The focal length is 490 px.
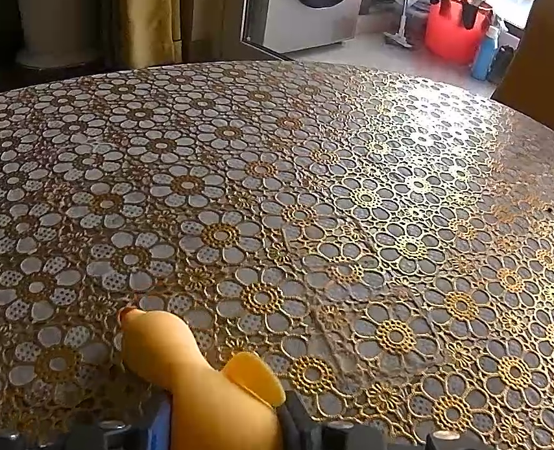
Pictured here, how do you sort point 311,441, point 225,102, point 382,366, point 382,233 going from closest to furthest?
point 311,441
point 382,366
point 382,233
point 225,102

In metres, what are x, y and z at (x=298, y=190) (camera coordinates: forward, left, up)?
(0.290, -0.013, 0.021)

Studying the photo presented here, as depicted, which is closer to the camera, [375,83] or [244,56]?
[375,83]

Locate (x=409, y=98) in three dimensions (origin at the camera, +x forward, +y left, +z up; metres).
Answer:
(0.422, -0.121, 0.117)

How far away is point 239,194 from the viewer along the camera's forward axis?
10.99 inches

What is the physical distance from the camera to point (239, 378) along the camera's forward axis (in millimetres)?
131

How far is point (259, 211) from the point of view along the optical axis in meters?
0.271

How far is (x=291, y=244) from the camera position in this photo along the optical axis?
254 millimetres

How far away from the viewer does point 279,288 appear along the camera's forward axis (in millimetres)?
231

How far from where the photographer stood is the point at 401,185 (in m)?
0.313

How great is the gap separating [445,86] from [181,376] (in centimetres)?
43.7

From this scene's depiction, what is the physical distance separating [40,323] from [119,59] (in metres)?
1.345

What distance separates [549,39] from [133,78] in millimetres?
632

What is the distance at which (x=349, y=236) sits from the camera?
0.876 feet

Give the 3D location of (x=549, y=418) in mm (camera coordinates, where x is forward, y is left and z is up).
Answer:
(196, -136, -88)

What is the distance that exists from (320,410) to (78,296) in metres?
0.120

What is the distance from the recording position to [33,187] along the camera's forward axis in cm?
26.1

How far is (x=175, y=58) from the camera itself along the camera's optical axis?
1.454 m

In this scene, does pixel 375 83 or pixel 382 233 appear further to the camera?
pixel 375 83

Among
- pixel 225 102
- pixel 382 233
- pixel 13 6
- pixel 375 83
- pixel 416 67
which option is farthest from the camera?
pixel 416 67

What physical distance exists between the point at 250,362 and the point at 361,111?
0.290 meters

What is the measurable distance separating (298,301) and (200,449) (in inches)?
4.79

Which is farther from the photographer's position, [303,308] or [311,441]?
[303,308]
